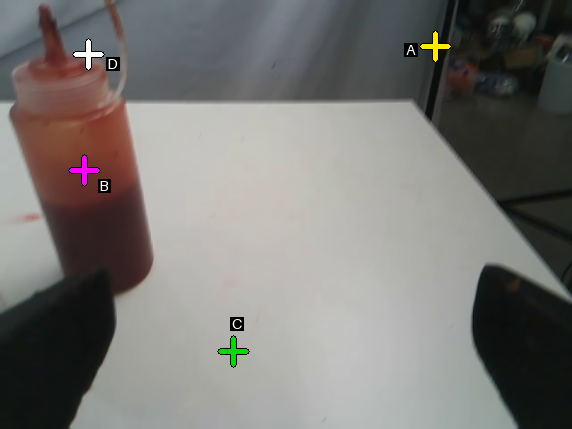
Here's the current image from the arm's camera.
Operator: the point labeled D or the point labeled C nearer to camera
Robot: I'd say the point labeled C.
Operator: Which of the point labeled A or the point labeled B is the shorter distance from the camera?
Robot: The point labeled B is nearer the lens.
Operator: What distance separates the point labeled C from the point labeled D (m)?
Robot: Roughly 1.014 m in a straight line.
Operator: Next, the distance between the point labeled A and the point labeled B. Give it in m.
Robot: approx 1.118 m
